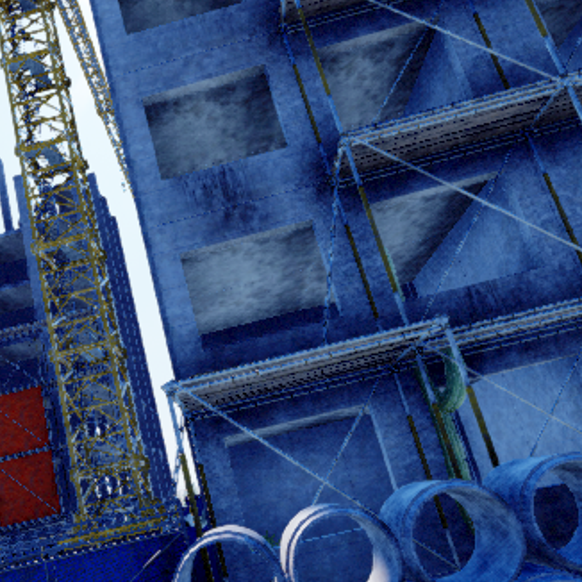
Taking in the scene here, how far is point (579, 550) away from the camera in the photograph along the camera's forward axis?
700cm

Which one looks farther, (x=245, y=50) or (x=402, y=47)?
(x=402, y=47)

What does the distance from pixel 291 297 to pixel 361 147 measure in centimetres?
766

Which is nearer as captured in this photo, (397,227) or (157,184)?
(157,184)

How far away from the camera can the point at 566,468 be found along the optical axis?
7210 mm

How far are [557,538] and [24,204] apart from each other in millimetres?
37840

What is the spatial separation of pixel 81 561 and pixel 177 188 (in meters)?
8.16

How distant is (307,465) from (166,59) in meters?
12.5

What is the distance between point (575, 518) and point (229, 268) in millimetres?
9041

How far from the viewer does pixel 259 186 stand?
1276 cm

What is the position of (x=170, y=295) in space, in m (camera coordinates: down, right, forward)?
(0.12, -2.58, 11.78)

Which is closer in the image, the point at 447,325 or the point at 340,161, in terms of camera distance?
the point at 447,325

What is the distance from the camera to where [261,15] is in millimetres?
14279

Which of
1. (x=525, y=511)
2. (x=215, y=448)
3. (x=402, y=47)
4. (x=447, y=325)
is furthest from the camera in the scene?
(x=402, y=47)

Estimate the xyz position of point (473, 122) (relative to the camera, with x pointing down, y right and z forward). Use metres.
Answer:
(-3.11, 3.29, 12.25)

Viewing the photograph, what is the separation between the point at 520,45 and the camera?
46.8 feet

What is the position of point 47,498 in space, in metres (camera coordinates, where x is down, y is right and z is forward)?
(12.07, -14.13, 30.05)

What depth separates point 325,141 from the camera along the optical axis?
13217 mm

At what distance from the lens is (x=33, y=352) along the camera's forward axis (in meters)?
37.8

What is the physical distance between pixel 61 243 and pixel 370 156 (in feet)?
53.8

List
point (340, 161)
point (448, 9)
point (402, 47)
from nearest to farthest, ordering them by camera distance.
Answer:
point (340, 161)
point (448, 9)
point (402, 47)

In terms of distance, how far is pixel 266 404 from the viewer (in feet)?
36.6

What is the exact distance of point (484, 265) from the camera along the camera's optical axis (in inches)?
619
